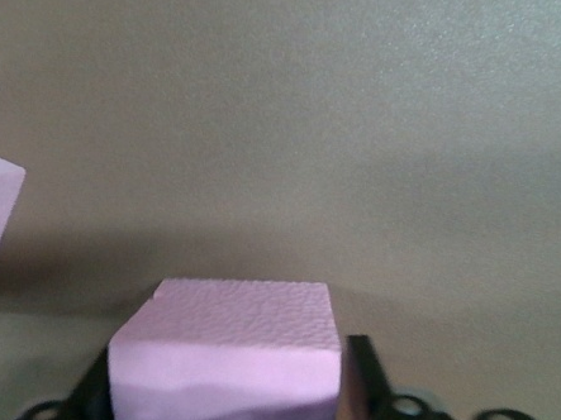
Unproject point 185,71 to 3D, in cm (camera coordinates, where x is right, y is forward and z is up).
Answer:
(-3.4, 17.4, 5.0)

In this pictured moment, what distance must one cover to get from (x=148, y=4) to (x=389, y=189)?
0.110m

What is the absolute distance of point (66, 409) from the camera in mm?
115

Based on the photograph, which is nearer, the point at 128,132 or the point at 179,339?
the point at 179,339

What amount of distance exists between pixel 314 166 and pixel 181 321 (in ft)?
0.235

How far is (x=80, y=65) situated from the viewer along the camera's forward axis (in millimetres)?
175

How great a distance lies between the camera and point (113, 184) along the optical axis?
0.591ft

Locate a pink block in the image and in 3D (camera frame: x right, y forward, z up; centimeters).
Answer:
(227, 368), at (-1.3, 12.6, -4.0)

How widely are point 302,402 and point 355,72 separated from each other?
0.359ft

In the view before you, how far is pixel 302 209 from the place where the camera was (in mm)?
179

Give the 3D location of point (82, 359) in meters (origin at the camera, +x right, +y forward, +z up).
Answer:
(-0.076, 0.191, -0.057)

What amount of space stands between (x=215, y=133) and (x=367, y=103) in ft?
0.183

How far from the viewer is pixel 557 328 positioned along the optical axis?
0.184 meters

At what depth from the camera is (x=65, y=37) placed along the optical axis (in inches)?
6.82

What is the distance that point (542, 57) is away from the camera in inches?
6.68

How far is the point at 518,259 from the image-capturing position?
0.591ft

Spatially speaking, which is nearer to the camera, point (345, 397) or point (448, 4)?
point (448, 4)
